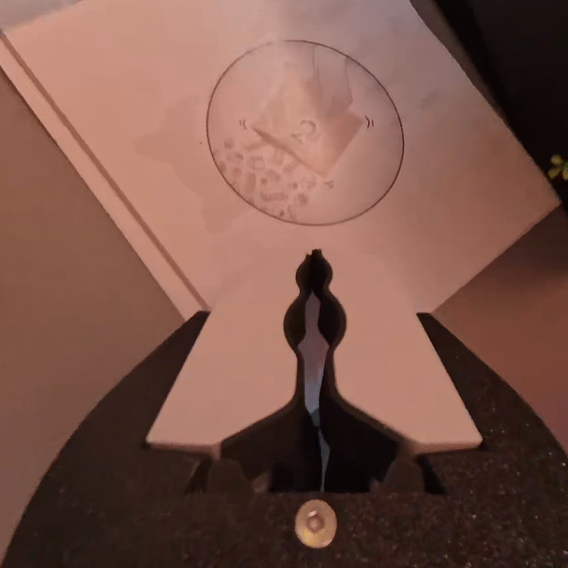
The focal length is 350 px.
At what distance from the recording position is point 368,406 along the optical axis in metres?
0.07

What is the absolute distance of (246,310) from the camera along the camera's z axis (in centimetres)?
9.7

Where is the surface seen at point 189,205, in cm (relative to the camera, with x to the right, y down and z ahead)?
(-3.7, -3.2, 14.8)

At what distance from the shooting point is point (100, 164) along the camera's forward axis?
0.15 metres

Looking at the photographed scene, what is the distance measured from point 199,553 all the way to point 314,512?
0.02 meters

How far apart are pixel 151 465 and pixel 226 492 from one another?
0.58 inches

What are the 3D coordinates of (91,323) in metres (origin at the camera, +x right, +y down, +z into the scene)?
(-0.070, 0.015, 0.137)

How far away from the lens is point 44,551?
5.4cm

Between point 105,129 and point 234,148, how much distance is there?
0.05 metres

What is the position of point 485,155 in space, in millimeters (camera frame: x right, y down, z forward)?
(100, -63, 161)

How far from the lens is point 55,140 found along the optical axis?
14.8 centimetres

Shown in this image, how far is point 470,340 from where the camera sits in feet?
0.47

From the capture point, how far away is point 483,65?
165 mm

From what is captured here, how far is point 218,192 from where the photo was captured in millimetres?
149

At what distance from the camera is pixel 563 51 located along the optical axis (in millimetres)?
128
